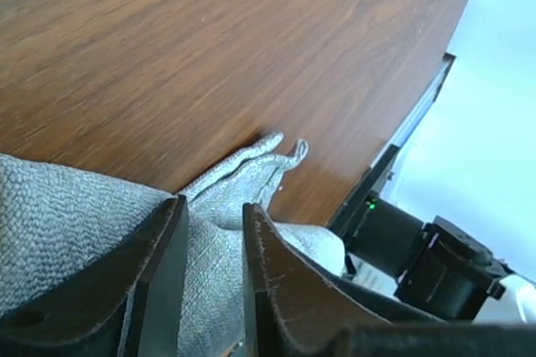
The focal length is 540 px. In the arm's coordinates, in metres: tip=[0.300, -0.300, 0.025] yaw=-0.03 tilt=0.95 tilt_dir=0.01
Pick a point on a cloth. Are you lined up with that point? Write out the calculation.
Cloth: at (7, 225)
Going straight down, the gripper lands at: (164, 179)
Gap right in the image ≈ -0.047 m
Gap up in the image ≈ 0.048 m, after correcting for the viewing angle (in raw pixels, the point is below the landing spot)
Image right, in the arm's axes = (cos(yaw), sin(yaw)) = (cos(-0.03), sin(-0.03)) = (1.000, -0.030)
Image up, in the arm's axes = (-sin(yaw), cos(yaw)) = (0.030, 1.000)
Move = gap right · image right + gap up · image up = -0.047 · (1.000, -0.030) + 0.048 · (0.030, 1.000) = (-0.046, 0.049) m
Target = tip + move = (0.300, -0.300) + (-0.046, 0.049) = (0.254, -0.251) m
Length of the move = √((-0.046)² + 0.049²) = 0.067 m
Lined up (within 0.02 m)? 0.067 ≥ 0.02, so no
